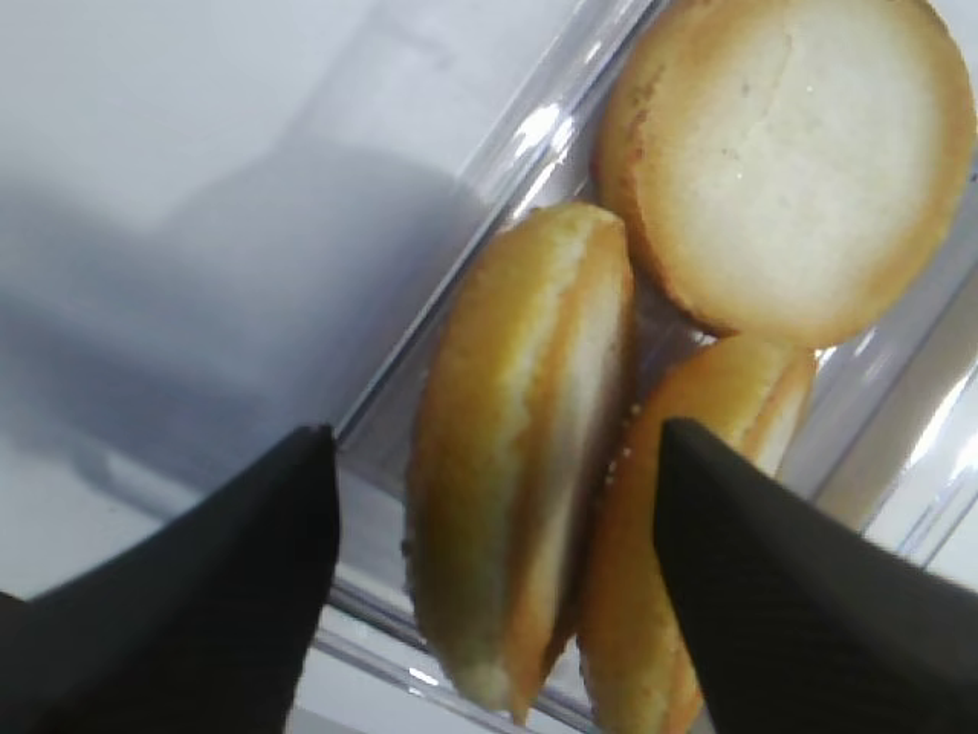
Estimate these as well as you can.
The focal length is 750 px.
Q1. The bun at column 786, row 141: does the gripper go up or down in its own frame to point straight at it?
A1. It's up.

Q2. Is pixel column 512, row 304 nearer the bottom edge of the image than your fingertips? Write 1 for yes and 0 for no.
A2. 0.

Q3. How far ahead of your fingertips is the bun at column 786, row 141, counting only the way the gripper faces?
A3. Around 7.6 cm to go.

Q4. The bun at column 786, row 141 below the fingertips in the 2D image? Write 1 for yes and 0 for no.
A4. 0.

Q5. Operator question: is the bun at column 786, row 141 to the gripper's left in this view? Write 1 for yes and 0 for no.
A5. 0

